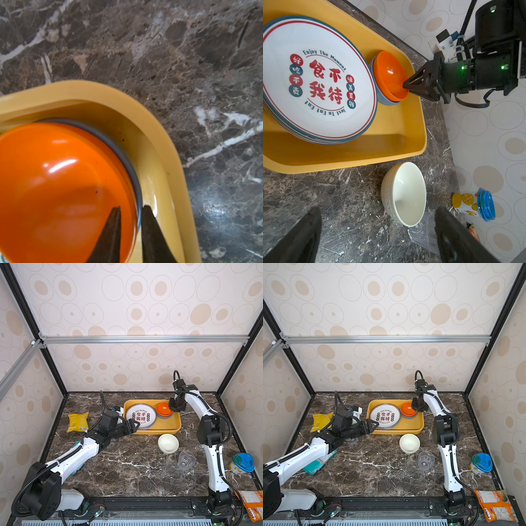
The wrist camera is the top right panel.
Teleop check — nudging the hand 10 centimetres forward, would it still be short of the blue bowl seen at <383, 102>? Yes
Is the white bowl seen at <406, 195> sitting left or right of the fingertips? Right
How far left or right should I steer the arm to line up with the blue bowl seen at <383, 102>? 1.7 centimetres to the right
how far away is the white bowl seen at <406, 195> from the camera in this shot About 34.8 centimetres
